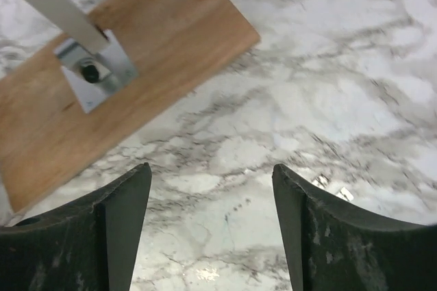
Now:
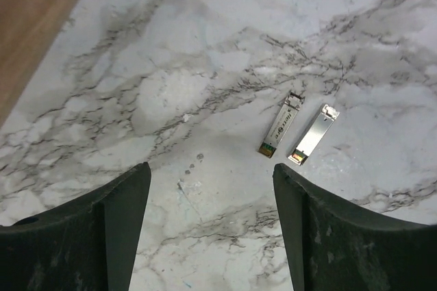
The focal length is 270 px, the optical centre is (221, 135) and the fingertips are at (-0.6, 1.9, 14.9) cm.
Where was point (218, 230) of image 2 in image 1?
[244, 261]
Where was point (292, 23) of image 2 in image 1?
[332, 131]
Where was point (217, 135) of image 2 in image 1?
[264, 189]
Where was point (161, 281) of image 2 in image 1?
out of view
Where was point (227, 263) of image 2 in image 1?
out of view
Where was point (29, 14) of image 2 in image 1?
[173, 83]
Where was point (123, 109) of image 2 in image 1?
[206, 154]
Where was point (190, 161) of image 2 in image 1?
[239, 201]
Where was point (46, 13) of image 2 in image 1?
[183, 85]
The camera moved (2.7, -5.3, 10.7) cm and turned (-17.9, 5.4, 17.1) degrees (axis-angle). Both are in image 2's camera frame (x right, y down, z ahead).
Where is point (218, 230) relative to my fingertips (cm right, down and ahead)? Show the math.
Same point in image 1: (244, 261)
Lens distortion: small
With the camera's turn undone = (244, 261) rotated by (17.9, -5.4, -17.1) degrees = (239, 162)
Shift in y = 162 - 230 = -68 px
Pixels from centre = 162 - 135 = 27 px
Depth = (focal length · move down - pixels from centre · move ahead) / shift = (270 · (-5.3) - 27 · 10.7) / (-68) = (-1431 - 288.9) / (-68) = -1719.9 / (-68) = 25.3 cm
Right of the camera = (x - centre x) · depth / focal length = (218 - 221) · 25.3 / 270 = -0.3 cm
Down from the camera = (y - centre y) · depth / focal length = (230 - 135) · 25.3 / 270 = 8.9 cm
From the fingertips = (right, down, depth) - fingertips = (-0.3, 8.9, 25.3) - (-0.6, 1.9, 14.9) = (0.3, 7.0, 10.4) cm
Between the fingers? no
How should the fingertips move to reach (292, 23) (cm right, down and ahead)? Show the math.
Same point in image 1: (332, 131)
Lens distortion: small
With the camera's turn undone = (332, 131) rotated by (17.9, -5.4, -17.1) degrees = (291, 15)
Shift in y = 15 - 23 = -8 px, too small to triangulate
Depth ≈ 21.8 cm
Right of the camera = (x - centre x) · depth / focal length = (292 - 221) · 21.8 / 270 = 5.7 cm
Down from the camera = (y - centre y) · depth / focal length = (23 - 135) · 21.8 / 270 = -9.0 cm
From the fingertips = (right, down, depth) - fingertips = (5.7, -9.0, 21.8) - (-0.6, 1.9, 14.9) = (6.3, -10.9, 6.9) cm
Between the fingers? no
